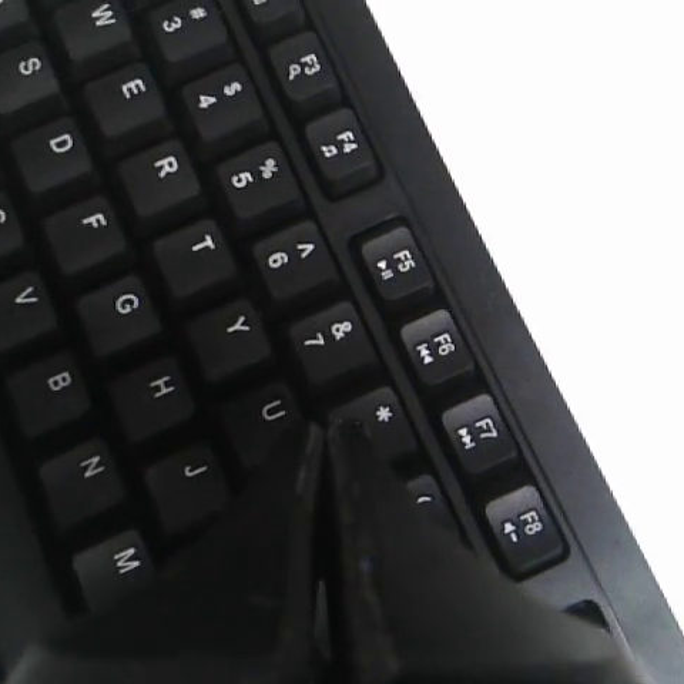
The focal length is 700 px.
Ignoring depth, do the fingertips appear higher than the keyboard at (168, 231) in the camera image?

no

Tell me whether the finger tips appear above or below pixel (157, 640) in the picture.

above

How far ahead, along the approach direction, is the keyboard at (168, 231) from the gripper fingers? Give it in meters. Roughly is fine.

about 0.05m

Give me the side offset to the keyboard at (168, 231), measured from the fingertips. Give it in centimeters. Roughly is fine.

left by 3cm

